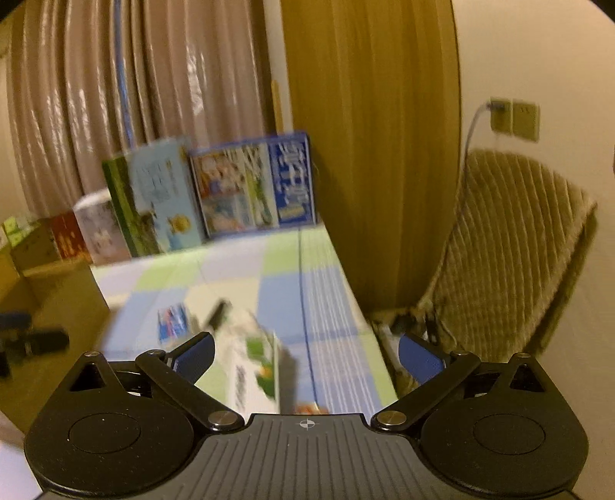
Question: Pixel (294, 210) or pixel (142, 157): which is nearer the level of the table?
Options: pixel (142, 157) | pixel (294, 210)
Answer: pixel (294, 210)

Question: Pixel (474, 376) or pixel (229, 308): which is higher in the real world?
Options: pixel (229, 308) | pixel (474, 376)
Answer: pixel (474, 376)

